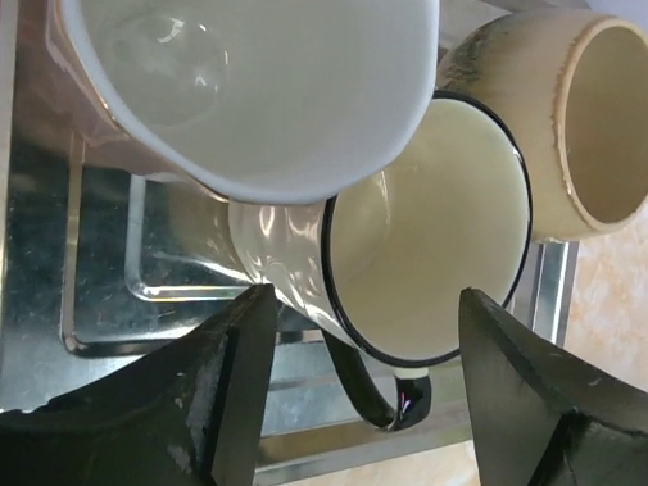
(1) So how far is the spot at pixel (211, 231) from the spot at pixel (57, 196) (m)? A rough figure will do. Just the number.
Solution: 0.06
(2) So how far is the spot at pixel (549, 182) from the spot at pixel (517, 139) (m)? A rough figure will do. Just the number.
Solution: 0.02
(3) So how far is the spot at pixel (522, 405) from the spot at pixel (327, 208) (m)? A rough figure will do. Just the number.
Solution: 0.09
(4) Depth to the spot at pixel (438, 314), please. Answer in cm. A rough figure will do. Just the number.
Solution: 20
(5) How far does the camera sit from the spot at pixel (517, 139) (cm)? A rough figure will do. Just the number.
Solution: 20
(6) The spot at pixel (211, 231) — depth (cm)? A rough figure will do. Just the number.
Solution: 23
